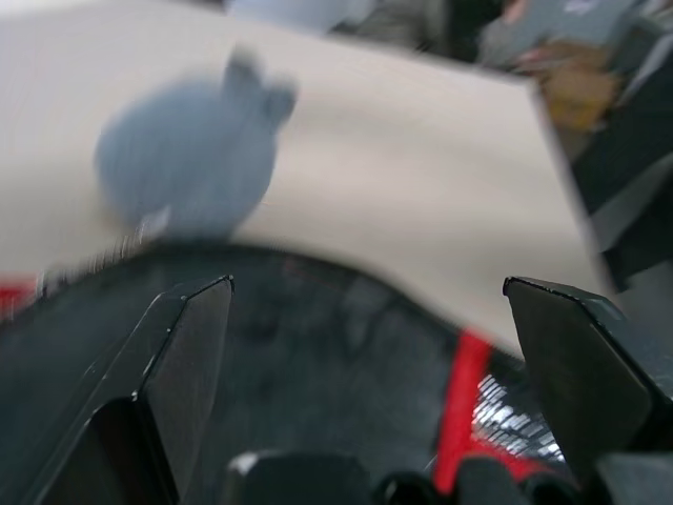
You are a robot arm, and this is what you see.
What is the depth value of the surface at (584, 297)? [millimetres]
78 mm
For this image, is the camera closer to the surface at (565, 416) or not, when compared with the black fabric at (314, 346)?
Yes
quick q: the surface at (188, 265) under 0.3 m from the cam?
Yes
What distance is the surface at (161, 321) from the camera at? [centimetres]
7.0 cm
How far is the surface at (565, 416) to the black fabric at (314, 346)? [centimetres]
11.4 cm
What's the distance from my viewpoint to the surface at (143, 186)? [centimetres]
22.0 cm
